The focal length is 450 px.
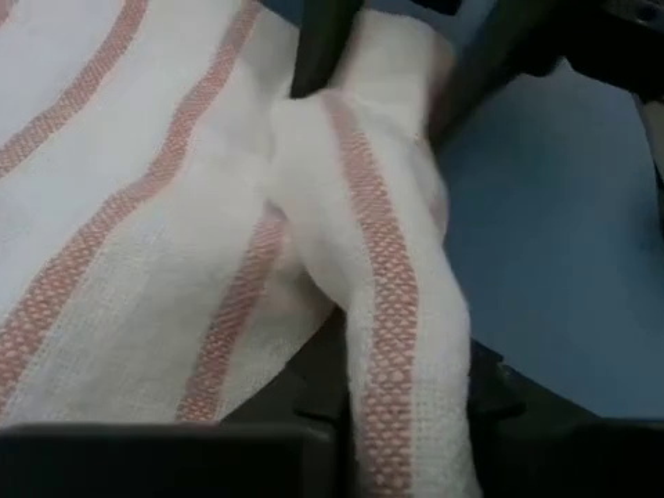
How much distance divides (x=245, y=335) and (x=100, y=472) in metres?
0.060

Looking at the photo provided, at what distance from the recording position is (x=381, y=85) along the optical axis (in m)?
0.124

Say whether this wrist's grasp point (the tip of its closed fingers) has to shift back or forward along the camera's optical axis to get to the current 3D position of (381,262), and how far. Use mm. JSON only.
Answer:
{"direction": "back", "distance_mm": 25}

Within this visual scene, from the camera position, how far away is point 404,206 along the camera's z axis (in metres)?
0.092

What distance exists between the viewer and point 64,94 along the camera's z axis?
0.117 metres

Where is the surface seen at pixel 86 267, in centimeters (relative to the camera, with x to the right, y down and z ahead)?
(-4.9, 0.4, 8.8)

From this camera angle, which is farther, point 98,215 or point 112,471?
point 98,215

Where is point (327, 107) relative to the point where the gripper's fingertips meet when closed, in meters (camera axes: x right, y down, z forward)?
(-0.012, -0.058, 0.009)

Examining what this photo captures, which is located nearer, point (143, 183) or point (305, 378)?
point (305, 378)

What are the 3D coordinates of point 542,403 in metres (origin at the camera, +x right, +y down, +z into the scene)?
(0.029, 0.021, 0.061)

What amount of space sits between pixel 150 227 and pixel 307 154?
4.0cm

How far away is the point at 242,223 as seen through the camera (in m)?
0.103

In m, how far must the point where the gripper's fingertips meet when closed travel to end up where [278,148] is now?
0.053

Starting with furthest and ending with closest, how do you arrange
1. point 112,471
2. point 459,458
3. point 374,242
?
point 374,242, point 459,458, point 112,471

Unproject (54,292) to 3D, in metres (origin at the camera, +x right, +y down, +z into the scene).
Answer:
(-0.053, 0.008, 0.085)

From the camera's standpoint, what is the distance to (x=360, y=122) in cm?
11.2

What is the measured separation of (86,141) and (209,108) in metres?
0.033

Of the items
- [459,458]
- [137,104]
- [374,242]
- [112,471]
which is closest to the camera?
[112,471]

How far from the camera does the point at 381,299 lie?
0.080 meters

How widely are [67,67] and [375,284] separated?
0.105 meters

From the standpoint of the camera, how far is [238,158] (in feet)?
0.386

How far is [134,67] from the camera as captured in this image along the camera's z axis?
12.7cm

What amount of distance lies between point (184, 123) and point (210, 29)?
1.59 inches

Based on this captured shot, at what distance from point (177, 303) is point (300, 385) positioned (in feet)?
0.125

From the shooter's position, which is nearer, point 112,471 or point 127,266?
point 112,471

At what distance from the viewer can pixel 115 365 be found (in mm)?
84
